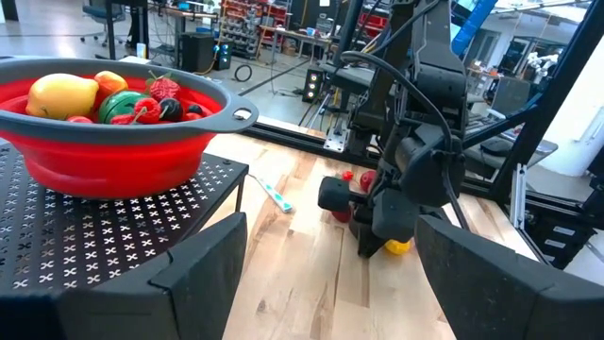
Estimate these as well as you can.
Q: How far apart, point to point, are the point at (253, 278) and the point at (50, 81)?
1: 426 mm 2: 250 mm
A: 2: 250 mm
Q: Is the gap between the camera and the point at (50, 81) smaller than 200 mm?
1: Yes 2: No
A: 2: No
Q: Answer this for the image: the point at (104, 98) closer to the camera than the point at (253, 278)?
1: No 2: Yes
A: 2: Yes
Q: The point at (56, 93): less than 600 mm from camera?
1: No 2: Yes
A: 2: Yes
